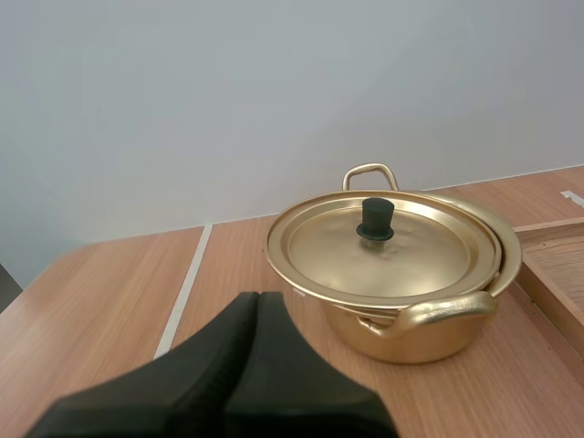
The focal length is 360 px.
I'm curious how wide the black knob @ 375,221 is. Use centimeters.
2.1
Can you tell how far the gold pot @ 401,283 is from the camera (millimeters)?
226
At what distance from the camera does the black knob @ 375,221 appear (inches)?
10.1
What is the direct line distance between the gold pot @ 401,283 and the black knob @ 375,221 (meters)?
0.051
